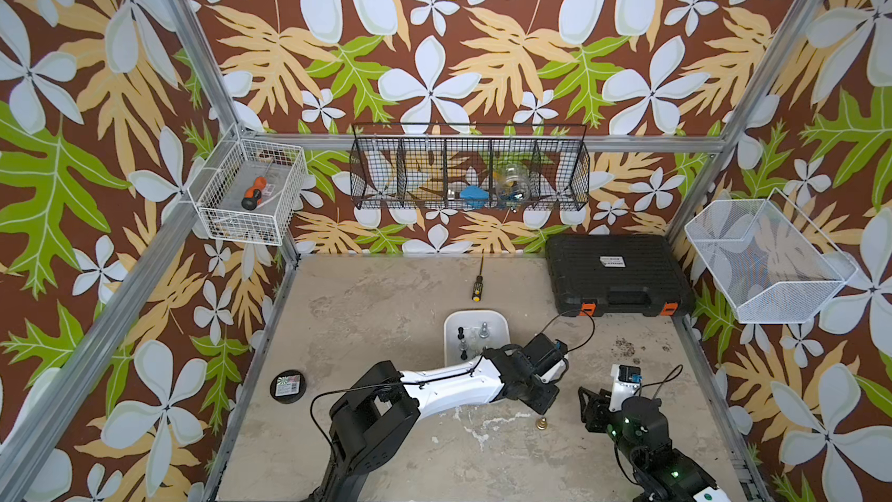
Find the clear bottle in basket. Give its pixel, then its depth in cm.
(512, 188), 98.7 cm
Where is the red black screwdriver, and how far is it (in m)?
(253, 195), 0.812 m
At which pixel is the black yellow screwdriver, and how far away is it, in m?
(477, 295), 1.111 m
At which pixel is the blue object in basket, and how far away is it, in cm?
(475, 196), 96.5 cm
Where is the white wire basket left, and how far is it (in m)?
(218, 190), 0.835 m
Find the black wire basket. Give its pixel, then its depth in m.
(525, 168), 0.992 m
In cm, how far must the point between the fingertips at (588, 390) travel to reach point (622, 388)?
11.2
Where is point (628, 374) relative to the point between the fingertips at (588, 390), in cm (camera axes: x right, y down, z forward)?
3.2, -5.9, -12.3
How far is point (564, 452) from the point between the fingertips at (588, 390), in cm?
15.1
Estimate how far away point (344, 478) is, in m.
0.543
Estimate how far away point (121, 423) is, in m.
0.610
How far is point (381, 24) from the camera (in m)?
0.774
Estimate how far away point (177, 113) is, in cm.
75.3
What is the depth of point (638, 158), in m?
0.998
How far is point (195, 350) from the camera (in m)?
0.809
